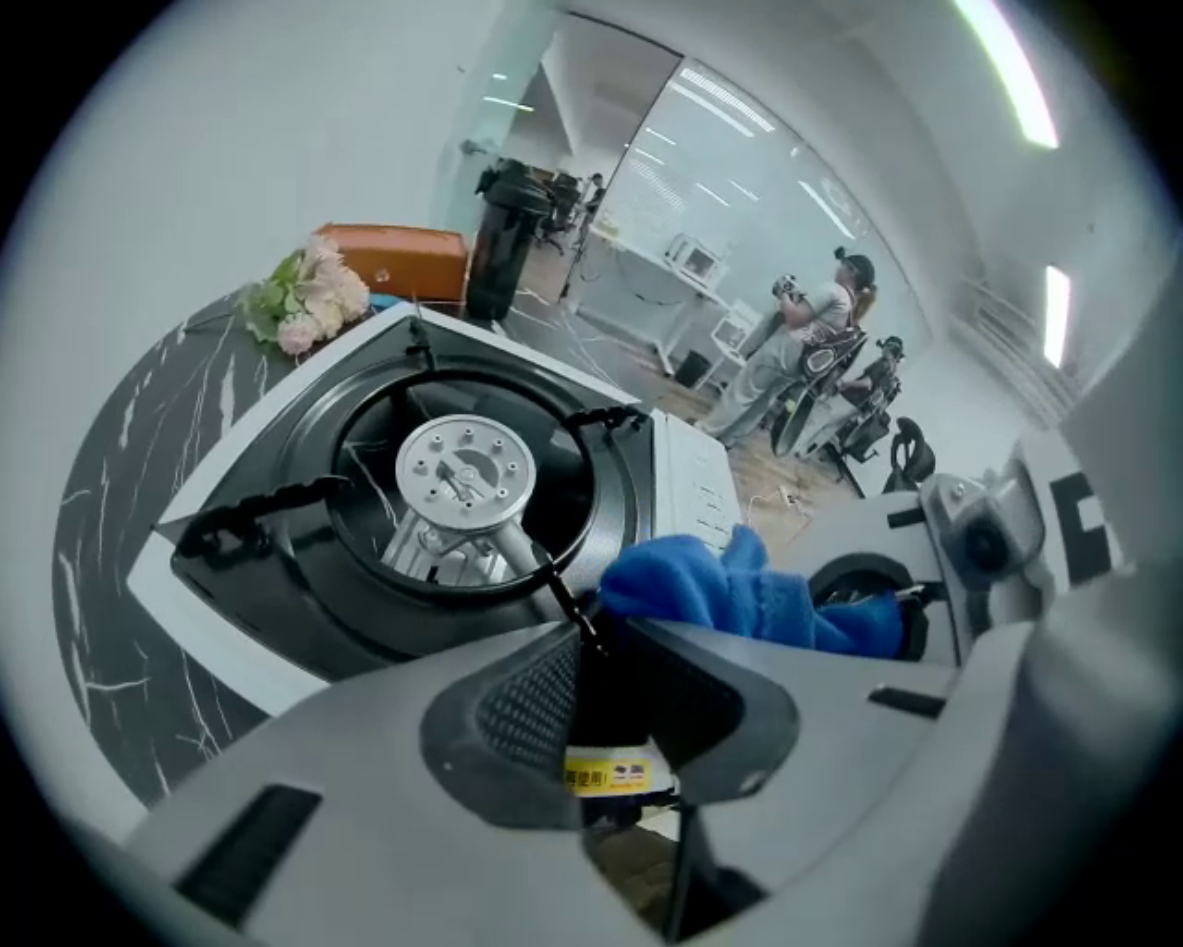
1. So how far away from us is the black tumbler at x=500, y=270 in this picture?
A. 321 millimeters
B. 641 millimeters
A. 321 millimeters
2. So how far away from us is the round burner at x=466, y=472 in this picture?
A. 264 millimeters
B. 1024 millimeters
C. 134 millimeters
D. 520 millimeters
C. 134 millimeters
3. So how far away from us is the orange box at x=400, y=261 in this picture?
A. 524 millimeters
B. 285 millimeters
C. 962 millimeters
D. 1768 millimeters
B. 285 millimeters
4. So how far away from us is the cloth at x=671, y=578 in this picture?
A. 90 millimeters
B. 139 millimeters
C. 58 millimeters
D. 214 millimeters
A. 90 millimeters
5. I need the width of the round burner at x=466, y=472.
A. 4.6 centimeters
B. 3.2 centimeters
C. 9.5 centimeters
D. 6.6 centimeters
D. 6.6 centimeters
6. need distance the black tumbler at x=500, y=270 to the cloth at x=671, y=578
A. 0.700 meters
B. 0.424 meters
B. 0.424 meters
